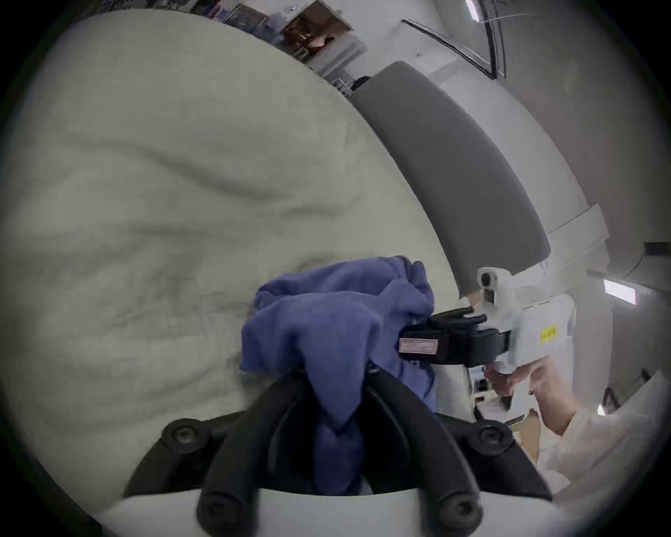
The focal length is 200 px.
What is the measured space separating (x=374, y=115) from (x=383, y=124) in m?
0.104

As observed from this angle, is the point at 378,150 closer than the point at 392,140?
Yes

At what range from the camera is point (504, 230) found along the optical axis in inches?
25.25

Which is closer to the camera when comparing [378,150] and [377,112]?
[378,150]

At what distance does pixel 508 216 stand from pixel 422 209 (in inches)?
15.94

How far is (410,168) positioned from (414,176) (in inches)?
2.01

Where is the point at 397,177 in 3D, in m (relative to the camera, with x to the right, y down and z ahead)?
(0.257, -0.386, 0.754)

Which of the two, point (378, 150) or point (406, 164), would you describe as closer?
point (378, 150)

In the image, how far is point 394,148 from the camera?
91.4cm

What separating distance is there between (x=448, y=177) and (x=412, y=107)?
476 mm

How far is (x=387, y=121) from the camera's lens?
2.997 ft

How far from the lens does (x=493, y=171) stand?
630mm

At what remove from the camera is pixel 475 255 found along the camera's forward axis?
2.417 feet

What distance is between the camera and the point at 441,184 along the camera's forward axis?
79.3cm

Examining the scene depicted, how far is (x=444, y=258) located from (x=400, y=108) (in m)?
0.872

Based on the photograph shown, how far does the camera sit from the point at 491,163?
0.629 meters

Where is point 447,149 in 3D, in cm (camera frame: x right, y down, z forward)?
(53.4, -56.9, 74.2)

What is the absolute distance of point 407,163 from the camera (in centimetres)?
88.3

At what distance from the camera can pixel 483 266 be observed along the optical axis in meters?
0.711

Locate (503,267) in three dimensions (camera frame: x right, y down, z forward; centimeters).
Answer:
(71.3, -0.6, 65.3)

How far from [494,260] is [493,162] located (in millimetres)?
445
